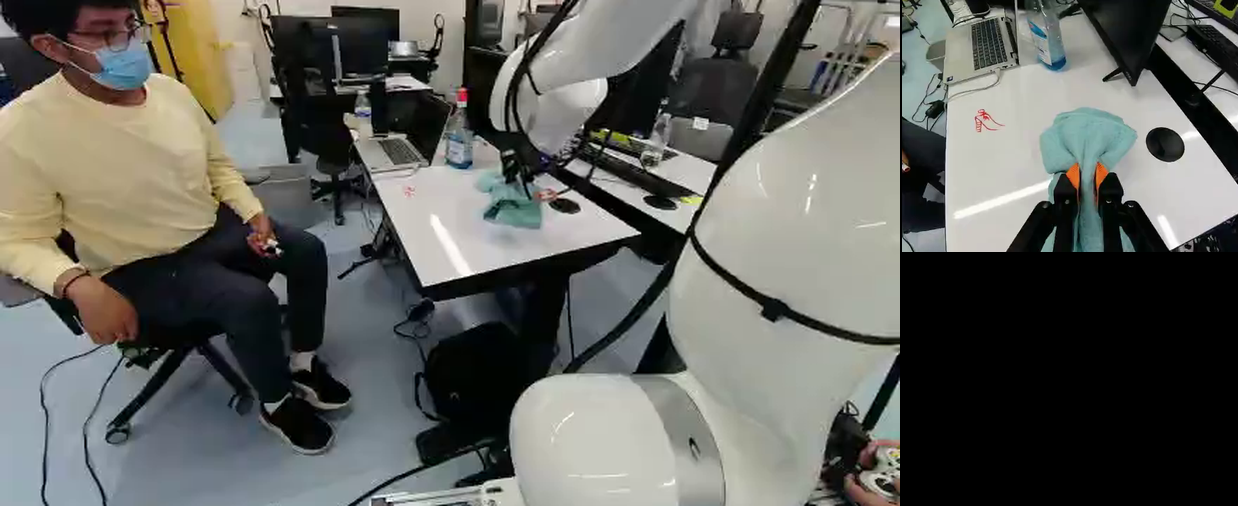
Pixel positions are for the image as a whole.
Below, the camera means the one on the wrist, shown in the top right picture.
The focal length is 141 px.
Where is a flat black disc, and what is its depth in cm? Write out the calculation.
Pixel: (1165, 144)
Edge pixels: (1151, 130), (1179, 158)
Size in the image = √((1179 - 1151)² + (158 - 130)²) = 40 px
Actual size ≈ 9.0 cm
Distance from the camera = focal length · actual size / size in the image = 141 · 9.0 / 40 = 31.7 cm
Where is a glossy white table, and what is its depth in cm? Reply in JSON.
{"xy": [1010, 168], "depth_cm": 31.8}
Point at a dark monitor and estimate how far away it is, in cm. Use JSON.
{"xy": [1124, 26], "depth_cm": 31.4}
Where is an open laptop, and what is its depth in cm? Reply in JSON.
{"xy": [980, 48], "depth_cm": 46.4}
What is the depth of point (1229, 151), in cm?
34.7
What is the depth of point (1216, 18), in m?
0.526
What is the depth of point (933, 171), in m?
0.654
